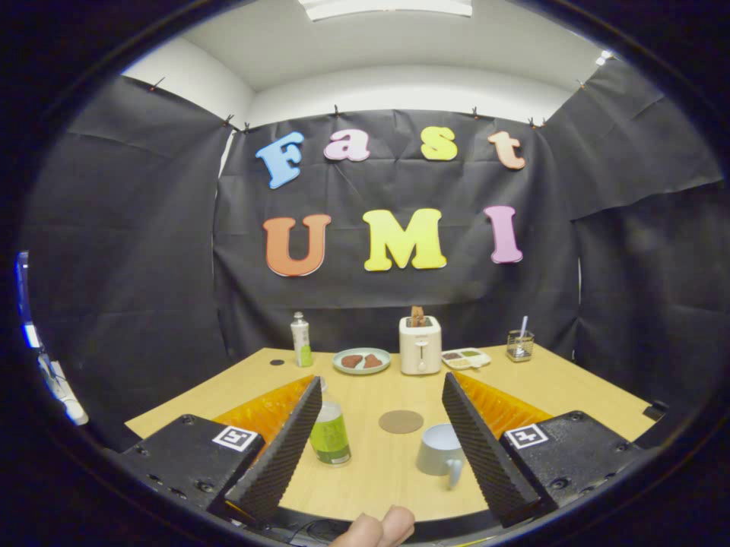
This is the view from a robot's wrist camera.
is there a toaster here
Yes

What's the distance to the point at (293,316) from the camera position in meters? Number only.
1.024

For the point at (281,366) and the round brown coaster, which is farther from the camera? (Use "none" if it's out of view.)
point at (281,366)

Give the 3D distance separating the bottle at (330,433) and the point at (275,279). In meters, please. Number only. (Use "none" if it's out of view.)
0.879

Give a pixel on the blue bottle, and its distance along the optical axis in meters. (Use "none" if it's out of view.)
none

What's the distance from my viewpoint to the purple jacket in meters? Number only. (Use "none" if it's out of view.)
none

